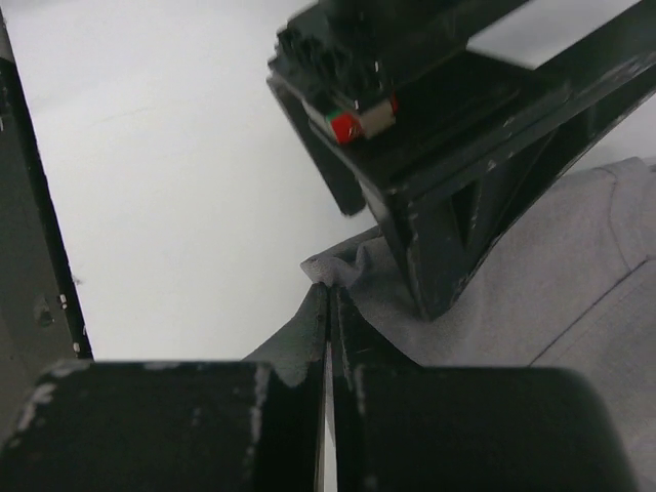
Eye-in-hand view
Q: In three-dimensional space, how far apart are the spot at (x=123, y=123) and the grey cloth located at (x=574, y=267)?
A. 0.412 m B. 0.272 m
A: B
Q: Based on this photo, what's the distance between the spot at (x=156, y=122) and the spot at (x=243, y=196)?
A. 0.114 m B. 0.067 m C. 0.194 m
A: B
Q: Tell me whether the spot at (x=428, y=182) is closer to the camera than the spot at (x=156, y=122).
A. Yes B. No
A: A
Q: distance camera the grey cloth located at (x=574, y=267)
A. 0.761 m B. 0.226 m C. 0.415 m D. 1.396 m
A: B
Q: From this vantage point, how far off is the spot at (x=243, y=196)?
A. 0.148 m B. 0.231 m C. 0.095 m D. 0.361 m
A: B
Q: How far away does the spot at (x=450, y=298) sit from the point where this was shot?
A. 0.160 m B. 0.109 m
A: A
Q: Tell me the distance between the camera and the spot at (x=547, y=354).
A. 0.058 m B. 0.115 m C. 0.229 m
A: C
